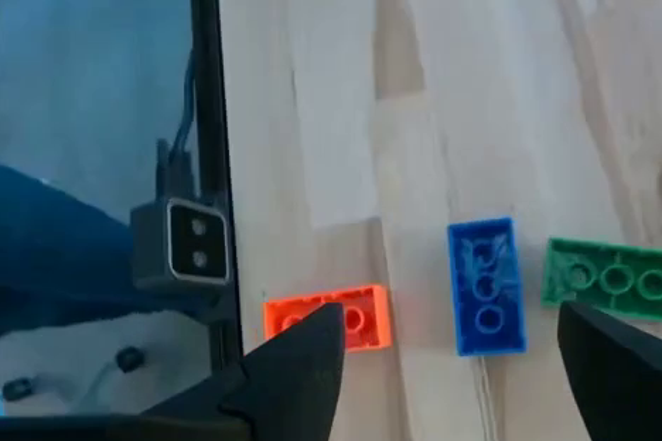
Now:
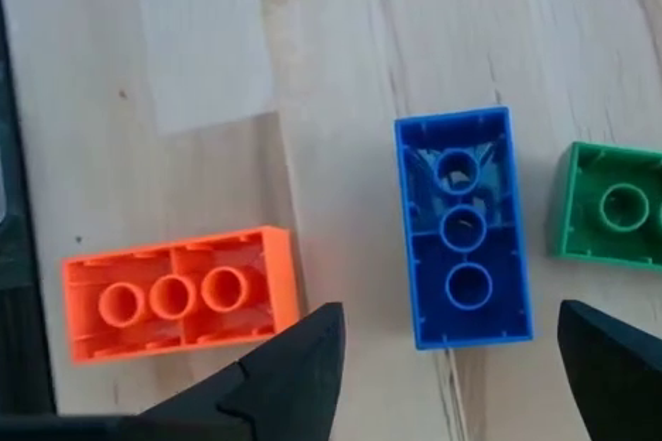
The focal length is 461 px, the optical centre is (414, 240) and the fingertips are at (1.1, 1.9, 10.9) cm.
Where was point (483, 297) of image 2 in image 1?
[497, 326]
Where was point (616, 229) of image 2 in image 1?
[577, 287]
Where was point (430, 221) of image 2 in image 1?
[468, 282]
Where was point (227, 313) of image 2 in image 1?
[351, 333]
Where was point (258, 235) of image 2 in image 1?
[370, 289]
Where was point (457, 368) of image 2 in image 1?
[487, 372]
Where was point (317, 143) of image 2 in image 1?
[403, 237]
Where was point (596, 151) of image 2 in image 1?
[561, 242]
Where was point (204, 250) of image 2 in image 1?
[340, 298]
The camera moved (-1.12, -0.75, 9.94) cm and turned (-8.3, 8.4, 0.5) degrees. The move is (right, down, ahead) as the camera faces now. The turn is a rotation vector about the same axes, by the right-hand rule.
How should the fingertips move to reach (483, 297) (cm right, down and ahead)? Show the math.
Same point in image 1: (497, 326)
Lens distortion: small
With the camera's turn undone = (497, 326) rotated by (8.3, -8.4, -0.5) degrees = (428, 257)
Parallax in x = 428 - 483 = -55 px
Pixels from centre = 428 - 414 = 14 px
Depth = (focal length * move right - pixels from centre * move ahead) / parallax = (461 * (-1.12) - 14 * 9.94) / (-55) = (-516.32 - 139.16) / (-55) = -655.48 / (-55) = 11.9 cm
Right of the camera = (x - centre x) * depth / focal length = (483 - 414) * 11.9 / 461 = 1.8 cm
Down from the camera = (y - centre y) * depth / focal length = (297 - 240) * 11.9 / 461 = 1.5 cm
Offset = (right, down, depth) - fingertips = (1.8, 1.5, 11.9) - (1.1, 1.9, 10.9) = (0.7, -0.4, 1.0) cm
Would the fingertips close on that exact spot? maybe
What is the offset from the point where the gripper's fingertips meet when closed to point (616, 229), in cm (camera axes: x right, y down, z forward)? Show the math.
Same point in image 1: (577, 287)
Lens distortion: small
With the camera's turn undone = (577, 287) rotated by (8.3, -8.4, -0.5) degrees = (504, 218)
Parallax in x = 504 - 616 = -112 px
Pixels from centre = 504 - 414 = 90 px
Depth = (focal length * move right - pixels from centre * move ahead) / parallax = (461 * (-1.12) - 90 * 9.94) / (-112) = (-516.32 - 894.6) / (-112) = -1410.92 / (-112) = 12.6 cm
Right of the camera = (x - centre x) * depth / focal length = (616 - 414) * 12.6 / 461 = 5.5 cm
Down from the camera = (y - centre y) * depth / focal length = (229 - 240) * 12.6 / 461 = -0.3 cm
Offset = (right, down, depth) - fingertips = (5.5, -0.3, 12.6) - (1.1, 1.9, 10.9) = (4.4, -2.2, 1.7) cm
Would the fingertips close on that exact spot? no
